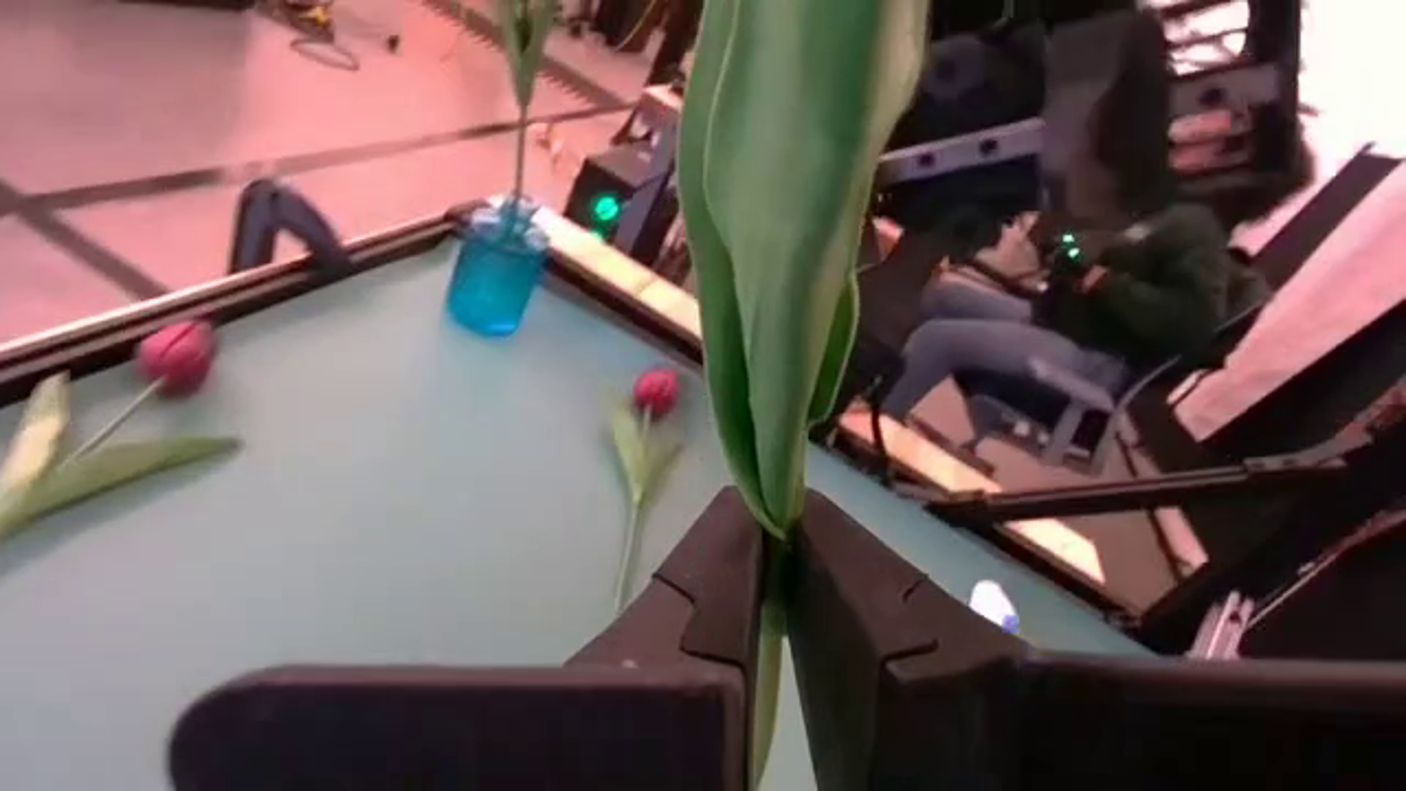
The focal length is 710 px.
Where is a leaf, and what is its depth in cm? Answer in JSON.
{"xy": [115, 464], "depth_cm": 33.5}
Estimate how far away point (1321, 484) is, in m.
0.517
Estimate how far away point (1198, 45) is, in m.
0.201
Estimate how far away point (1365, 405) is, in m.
2.447
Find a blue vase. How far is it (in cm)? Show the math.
Location: (499, 262)
Edge pixels: (482, 332), (515, 202)
Size in pixels = √((515 - 482)² + (332 - 202)²) = 134 px
Real size ≈ 10.5 cm
Depth = focal length × real size / size in pixels = 710 × 10.5 / 134 = 55.6 cm
